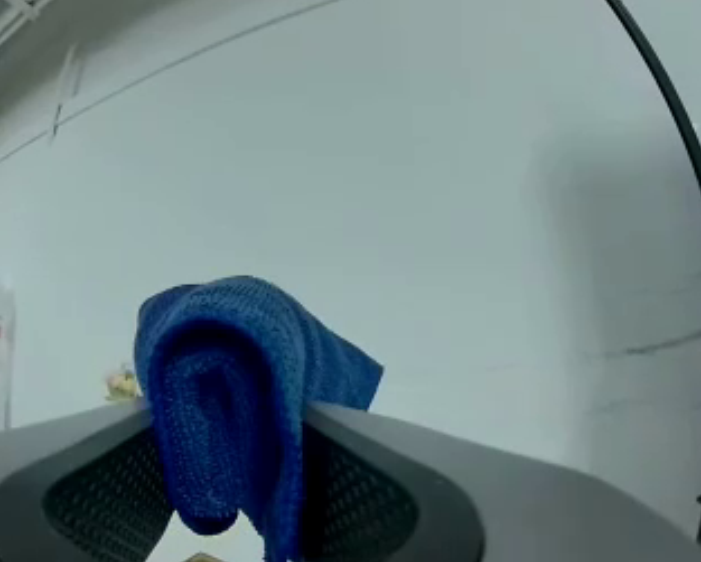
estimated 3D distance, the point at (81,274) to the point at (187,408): 120.1 centimetres
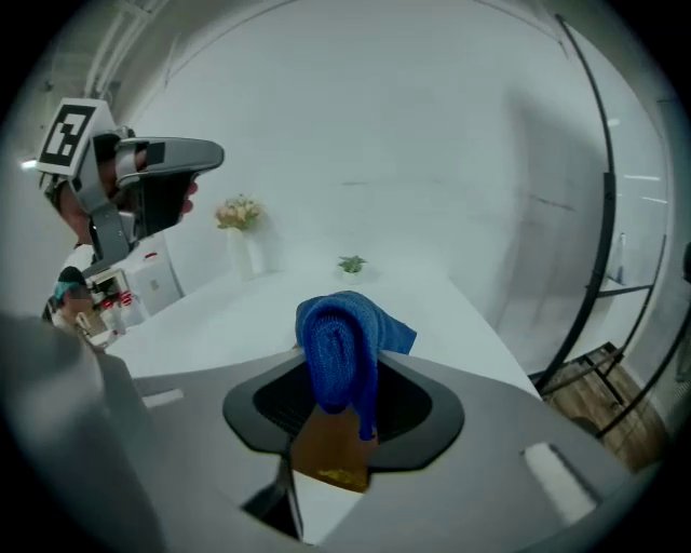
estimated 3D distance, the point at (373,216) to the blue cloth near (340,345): 47.9 centimetres
